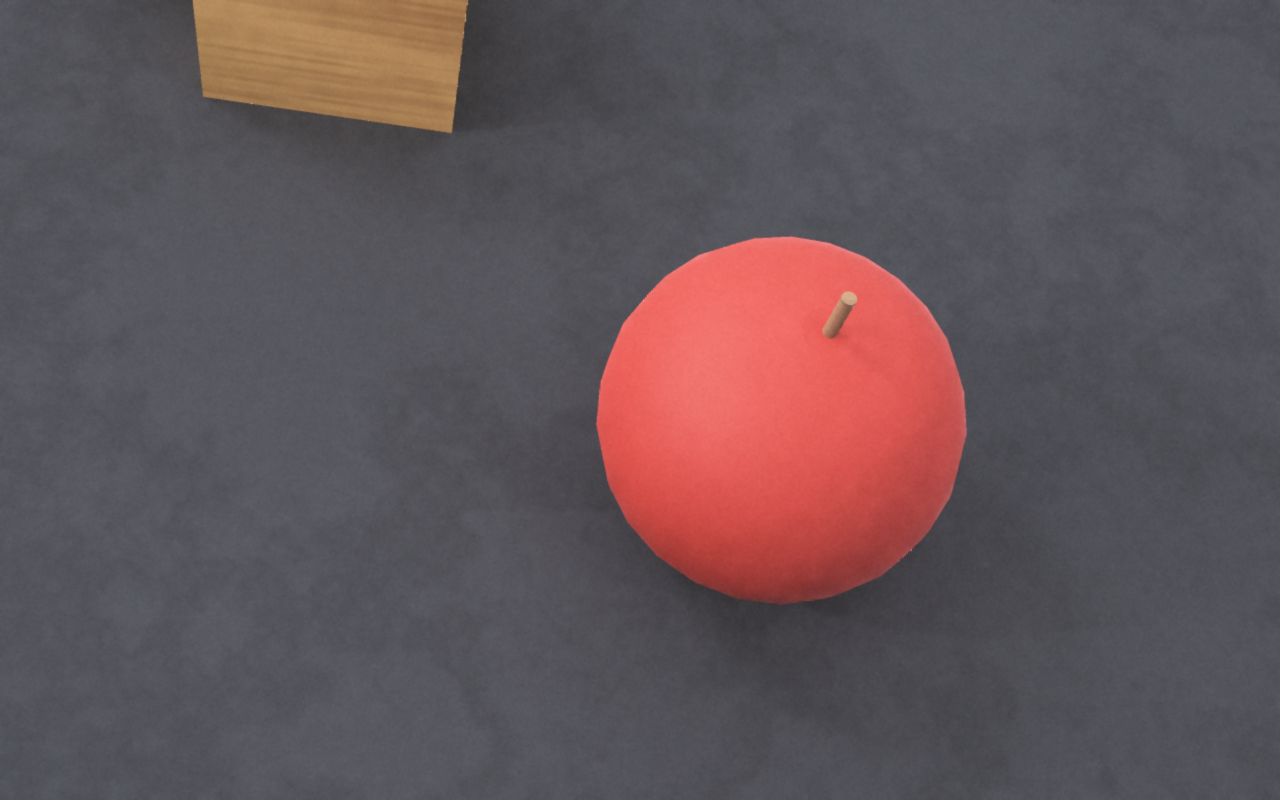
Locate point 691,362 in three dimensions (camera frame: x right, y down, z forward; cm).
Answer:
(0.8, -0.6, 23.3)

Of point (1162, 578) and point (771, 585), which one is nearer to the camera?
point (771, 585)

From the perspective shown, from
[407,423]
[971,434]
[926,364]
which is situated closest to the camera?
[926,364]

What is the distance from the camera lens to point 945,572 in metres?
0.285

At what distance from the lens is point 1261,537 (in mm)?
303

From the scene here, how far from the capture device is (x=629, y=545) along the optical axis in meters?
0.274

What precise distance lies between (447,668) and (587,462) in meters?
0.050

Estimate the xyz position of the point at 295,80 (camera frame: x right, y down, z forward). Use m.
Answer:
(-0.072, -0.067, 0.301)

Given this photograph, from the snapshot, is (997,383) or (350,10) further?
(997,383)

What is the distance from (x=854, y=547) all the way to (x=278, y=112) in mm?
159

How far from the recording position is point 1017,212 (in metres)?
0.334

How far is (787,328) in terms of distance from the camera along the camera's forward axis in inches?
9.15

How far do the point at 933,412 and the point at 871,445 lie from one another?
0.046 ft

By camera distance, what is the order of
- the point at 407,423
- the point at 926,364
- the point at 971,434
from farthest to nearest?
the point at 971,434 > the point at 407,423 > the point at 926,364

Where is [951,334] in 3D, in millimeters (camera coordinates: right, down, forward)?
(68, -14, 313)

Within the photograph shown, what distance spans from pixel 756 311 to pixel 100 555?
0.404 ft

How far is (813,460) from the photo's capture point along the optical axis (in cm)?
22.7

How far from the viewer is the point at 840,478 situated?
229 millimetres

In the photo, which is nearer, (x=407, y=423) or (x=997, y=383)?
(x=407, y=423)

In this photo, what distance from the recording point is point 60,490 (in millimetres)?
259

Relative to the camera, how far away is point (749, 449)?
22.8 centimetres
